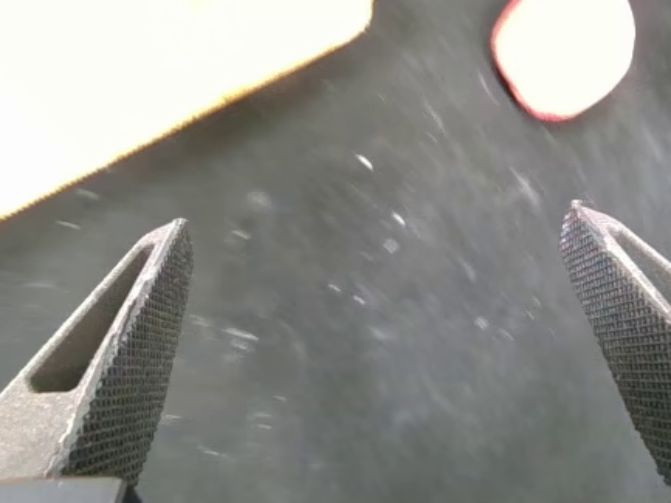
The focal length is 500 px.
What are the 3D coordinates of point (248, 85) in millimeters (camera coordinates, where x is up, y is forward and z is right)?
(90, 272, -47)

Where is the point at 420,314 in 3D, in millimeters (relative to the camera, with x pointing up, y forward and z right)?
(-34, 271, 46)

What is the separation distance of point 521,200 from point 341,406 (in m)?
0.158

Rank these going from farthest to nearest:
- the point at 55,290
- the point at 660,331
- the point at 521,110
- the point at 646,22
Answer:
the point at 646,22 > the point at 521,110 > the point at 55,290 > the point at 660,331

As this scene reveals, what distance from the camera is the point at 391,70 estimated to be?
0.295 metres

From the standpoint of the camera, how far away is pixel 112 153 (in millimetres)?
250

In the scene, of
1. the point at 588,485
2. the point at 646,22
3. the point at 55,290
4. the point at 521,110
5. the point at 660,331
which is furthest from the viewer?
the point at 646,22

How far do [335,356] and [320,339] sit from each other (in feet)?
0.039

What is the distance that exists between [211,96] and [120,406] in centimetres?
20.6

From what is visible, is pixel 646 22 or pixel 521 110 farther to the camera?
pixel 646 22

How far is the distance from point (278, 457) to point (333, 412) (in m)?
0.034

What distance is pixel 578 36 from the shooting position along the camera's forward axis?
0.254 meters

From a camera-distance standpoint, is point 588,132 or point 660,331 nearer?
point 660,331

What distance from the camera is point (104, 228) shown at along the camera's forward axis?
249mm

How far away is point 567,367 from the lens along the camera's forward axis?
282mm

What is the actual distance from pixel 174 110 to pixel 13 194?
0.084 m

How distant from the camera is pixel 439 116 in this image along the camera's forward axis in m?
0.295

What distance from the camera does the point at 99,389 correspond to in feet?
0.256

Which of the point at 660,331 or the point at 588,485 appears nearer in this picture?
the point at 660,331

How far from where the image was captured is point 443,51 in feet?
0.996

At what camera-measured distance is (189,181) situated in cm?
26.1

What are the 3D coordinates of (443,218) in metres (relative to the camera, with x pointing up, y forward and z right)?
(0.019, 0.284, 0.061)

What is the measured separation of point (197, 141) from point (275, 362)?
4.84 inches
